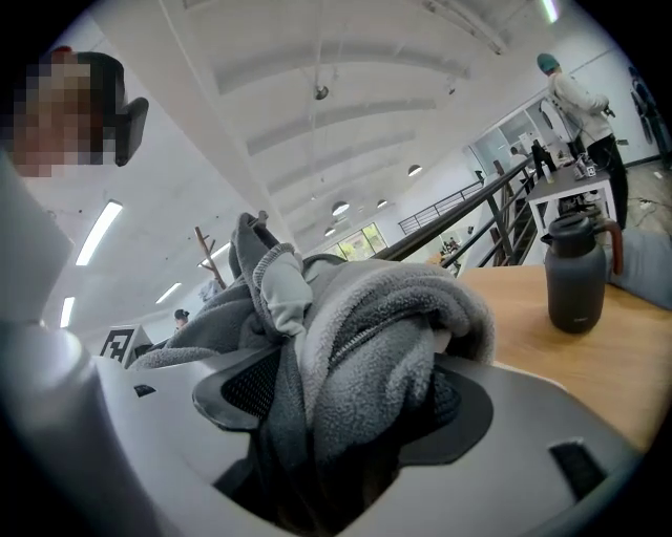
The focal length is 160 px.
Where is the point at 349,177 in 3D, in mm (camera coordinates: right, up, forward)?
(370, 3046, 4793)

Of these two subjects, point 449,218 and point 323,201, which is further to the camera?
point 323,201

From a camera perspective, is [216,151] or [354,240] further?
[354,240]

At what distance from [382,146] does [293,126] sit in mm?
3038

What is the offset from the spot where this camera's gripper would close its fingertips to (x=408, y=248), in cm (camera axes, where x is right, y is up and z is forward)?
(33.6, 15.4, 58.7)

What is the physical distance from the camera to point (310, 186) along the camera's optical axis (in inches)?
165.79

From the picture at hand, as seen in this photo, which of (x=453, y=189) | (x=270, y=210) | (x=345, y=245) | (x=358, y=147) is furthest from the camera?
(x=345, y=245)

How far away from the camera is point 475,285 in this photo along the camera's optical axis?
0.488 meters

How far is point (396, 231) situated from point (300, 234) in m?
4.280

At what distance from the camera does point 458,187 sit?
4133 millimetres

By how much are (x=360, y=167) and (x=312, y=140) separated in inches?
88.09

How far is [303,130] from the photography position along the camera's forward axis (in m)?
2.467

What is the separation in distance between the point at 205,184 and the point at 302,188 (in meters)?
2.490

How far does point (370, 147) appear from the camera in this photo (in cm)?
386.6

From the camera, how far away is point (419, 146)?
170.13 inches

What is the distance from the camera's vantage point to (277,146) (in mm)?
2510

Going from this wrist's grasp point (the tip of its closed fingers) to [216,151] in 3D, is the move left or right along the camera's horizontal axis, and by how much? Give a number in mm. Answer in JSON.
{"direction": "left", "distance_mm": 812}

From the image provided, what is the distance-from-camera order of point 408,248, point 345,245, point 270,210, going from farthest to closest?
1. point 345,245
2. point 270,210
3. point 408,248

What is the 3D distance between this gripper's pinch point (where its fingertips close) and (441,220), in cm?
90.1

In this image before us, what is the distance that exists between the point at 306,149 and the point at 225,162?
2.783 metres

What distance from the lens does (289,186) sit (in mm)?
3765

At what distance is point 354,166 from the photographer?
171.93 inches

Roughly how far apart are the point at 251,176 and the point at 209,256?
88.4 centimetres

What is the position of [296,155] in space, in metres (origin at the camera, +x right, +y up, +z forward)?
(-0.911, 2.526, 3.000)

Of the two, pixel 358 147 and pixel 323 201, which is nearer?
pixel 358 147

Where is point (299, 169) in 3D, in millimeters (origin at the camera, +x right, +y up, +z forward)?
(-929, 2454, 3430)
